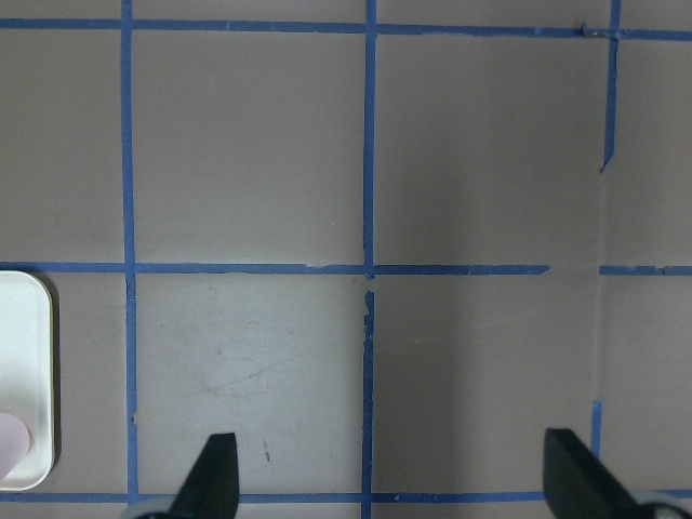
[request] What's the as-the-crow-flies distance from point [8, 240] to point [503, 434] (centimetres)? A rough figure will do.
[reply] It comes to 54 centimetres.
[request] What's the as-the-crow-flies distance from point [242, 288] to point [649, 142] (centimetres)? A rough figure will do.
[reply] It comes to 44 centimetres.
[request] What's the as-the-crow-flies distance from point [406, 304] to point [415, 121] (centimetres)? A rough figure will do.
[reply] It comes to 19 centimetres.
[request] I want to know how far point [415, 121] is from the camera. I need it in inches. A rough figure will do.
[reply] I'd say 20 inches.
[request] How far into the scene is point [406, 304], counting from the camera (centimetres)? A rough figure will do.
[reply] It's roughly 51 centimetres from the lens.
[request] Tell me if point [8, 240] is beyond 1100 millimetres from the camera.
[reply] Nope.
